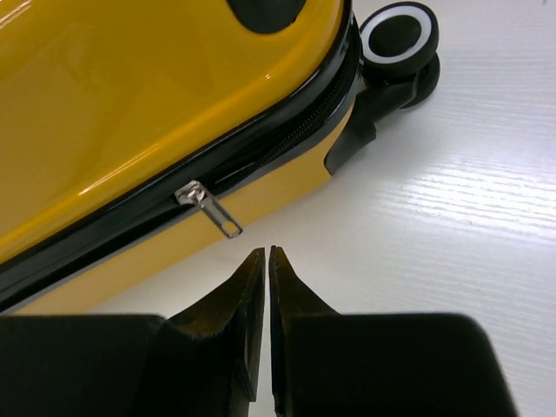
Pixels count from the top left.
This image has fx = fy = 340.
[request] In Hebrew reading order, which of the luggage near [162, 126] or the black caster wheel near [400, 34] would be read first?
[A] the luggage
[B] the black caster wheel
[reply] B
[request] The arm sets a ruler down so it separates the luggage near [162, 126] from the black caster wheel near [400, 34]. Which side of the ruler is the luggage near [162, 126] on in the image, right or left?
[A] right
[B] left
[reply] B
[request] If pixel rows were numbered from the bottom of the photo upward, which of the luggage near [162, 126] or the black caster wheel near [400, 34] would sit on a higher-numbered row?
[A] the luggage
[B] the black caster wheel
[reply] B
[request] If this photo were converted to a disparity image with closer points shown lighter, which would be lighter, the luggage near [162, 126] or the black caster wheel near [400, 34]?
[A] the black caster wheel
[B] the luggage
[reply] B
